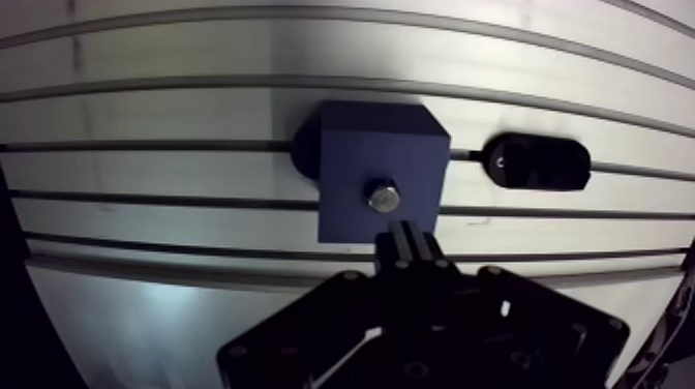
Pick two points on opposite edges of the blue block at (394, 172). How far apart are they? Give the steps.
Real span ≈ 7.3 cm
Edges: (320, 172), (444, 172)
Span in the image = 444 - 320 = 124 px
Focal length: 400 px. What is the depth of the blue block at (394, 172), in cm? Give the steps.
Depth = focal length · real span / span in the image = 400 · 7.3 / 124 = 23.5 cm
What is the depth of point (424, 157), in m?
0.224
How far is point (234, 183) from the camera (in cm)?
30.7
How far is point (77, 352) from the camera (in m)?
0.398
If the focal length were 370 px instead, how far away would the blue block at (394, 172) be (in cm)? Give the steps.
Depth = focal length · real span / span in the image = 370 · 7.3 / 124 = 21.8 cm
